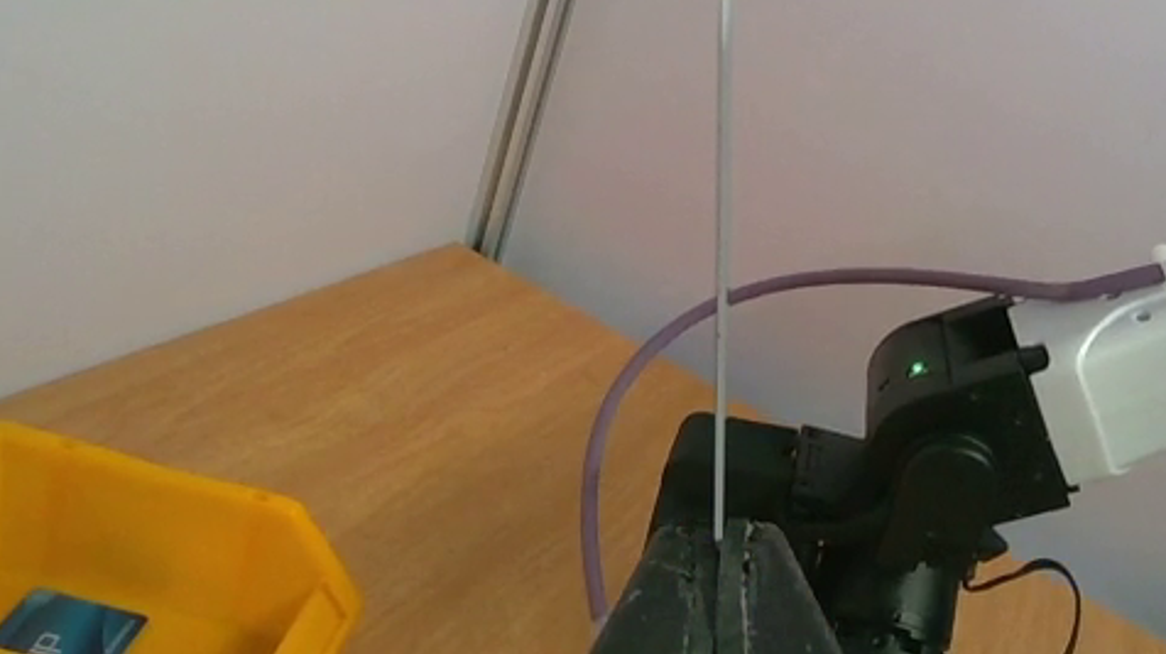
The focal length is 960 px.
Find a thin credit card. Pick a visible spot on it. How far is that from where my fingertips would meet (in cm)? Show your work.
Where the fingertips would meet: pixel (716, 580), depth ~ 9.5 cm
Thin credit card: pixel (62, 628), depth ~ 42.7 cm
Forward = object depth - fingertip depth = 42.7 - 9.5 = 33.2 cm
Right of the fingertips ~ -29.1 cm
Down from the fingertips ~ 14.0 cm
Total distance = sqrt(forward**2 + right**2 + down**2) = sqrt(33.2**2 + (-29.1)**2 + 14.0**2) = 46.3 cm
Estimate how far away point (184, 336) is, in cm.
64.8
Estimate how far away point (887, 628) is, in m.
0.352
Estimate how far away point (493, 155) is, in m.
0.895
